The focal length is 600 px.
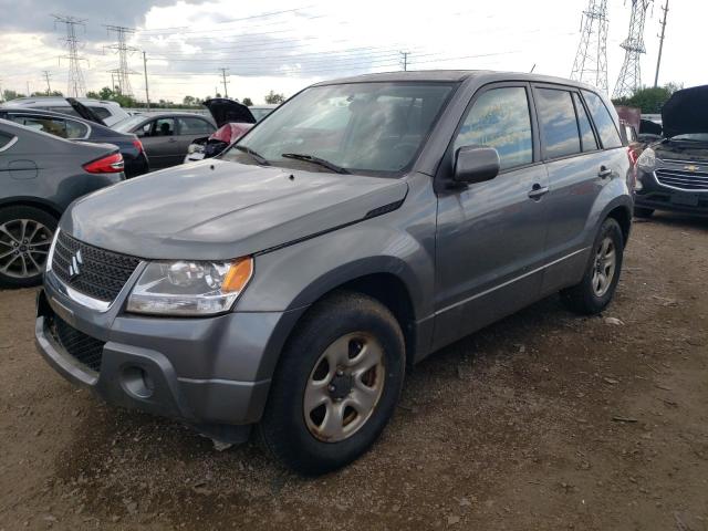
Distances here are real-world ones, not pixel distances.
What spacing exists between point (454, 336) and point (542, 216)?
1.03m

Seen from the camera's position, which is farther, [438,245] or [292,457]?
[438,245]

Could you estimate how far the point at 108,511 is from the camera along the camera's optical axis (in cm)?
250

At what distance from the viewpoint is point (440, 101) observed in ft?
10.9

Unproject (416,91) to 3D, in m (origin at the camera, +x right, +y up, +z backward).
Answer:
(0.36, 1.00, -3.45)

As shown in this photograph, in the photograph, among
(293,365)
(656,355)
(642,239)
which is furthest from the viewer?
(642,239)

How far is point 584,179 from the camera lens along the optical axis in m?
4.23

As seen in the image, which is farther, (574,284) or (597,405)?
(574,284)

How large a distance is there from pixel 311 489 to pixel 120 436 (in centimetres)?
107

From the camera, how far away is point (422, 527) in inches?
95.9

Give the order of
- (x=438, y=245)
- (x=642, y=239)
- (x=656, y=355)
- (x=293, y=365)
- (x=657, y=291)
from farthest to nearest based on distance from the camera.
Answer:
1. (x=642, y=239)
2. (x=657, y=291)
3. (x=656, y=355)
4. (x=438, y=245)
5. (x=293, y=365)

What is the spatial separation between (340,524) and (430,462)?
1.97 feet

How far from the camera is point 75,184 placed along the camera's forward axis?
17.6ft

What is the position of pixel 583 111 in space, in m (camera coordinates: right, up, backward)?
(1.73, 1.16, -4.53)

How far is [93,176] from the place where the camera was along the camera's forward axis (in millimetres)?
5473

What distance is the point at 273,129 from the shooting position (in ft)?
12.7

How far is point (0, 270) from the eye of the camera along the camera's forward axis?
5.07m

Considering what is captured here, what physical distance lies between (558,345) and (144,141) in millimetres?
9641

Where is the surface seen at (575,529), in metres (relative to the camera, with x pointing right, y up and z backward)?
(0.90, -1.07, -2.43)

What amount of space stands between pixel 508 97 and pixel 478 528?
2485mm

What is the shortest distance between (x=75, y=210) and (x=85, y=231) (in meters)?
0.37

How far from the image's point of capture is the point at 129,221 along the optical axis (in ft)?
8.58

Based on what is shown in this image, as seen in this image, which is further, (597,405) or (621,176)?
(621,176)
